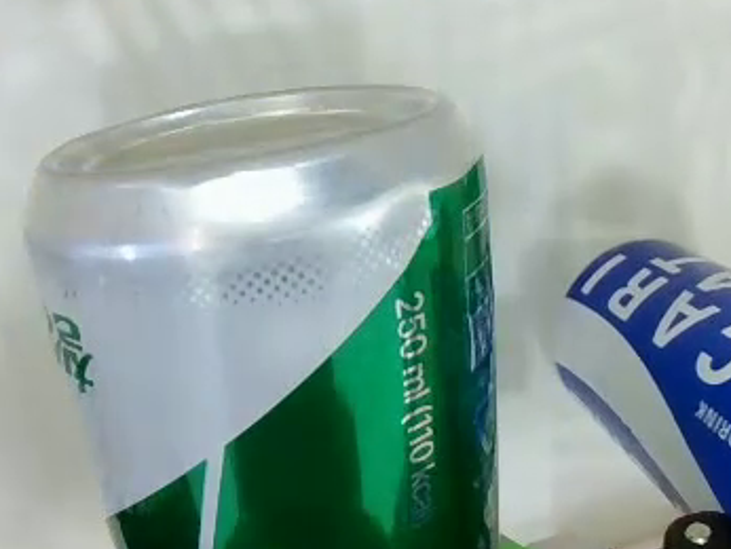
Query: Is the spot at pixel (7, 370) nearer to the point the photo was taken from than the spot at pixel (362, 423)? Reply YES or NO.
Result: NO.
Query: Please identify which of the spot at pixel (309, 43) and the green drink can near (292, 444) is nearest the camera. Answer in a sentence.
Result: When the spot at pixel (309, 43) and the green drink can near (292, 444) are compared by distance to the camera, the closer is the green drink can near (292, 444).
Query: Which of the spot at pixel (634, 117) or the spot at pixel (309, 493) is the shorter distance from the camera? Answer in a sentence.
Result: Depth-wise, of the spot at pixel (634, 117) and the spot at pixel (309, 493), the nearer is the spot at pixel (309, 493).
